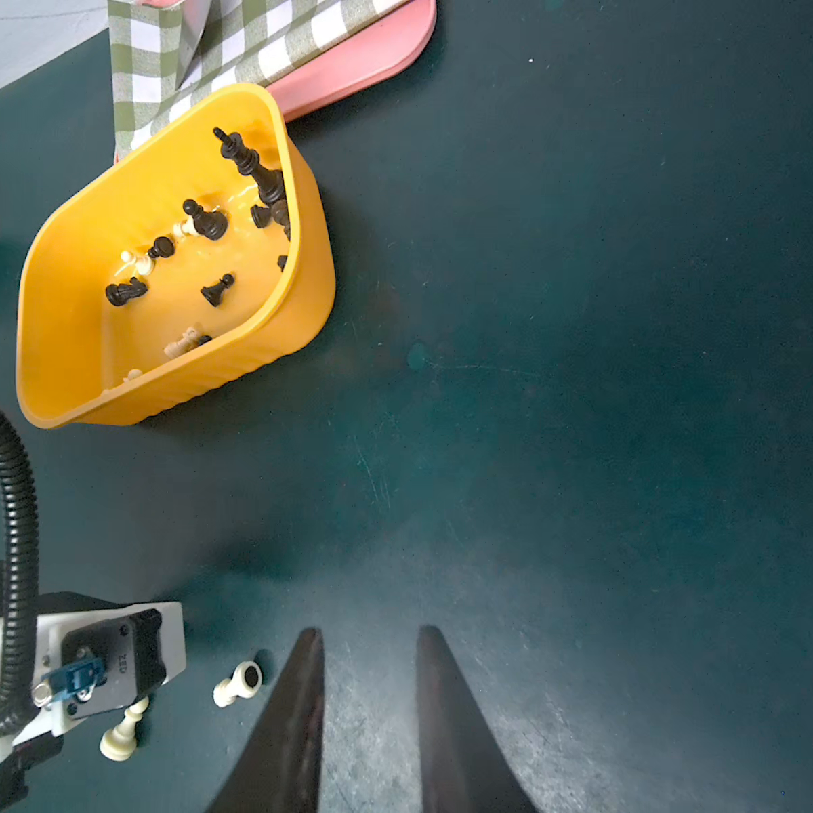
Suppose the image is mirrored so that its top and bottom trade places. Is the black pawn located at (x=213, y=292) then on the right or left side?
Left

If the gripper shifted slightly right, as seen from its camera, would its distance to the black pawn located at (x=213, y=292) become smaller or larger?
Larger

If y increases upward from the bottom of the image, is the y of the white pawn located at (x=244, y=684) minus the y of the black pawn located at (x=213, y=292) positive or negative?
Negative

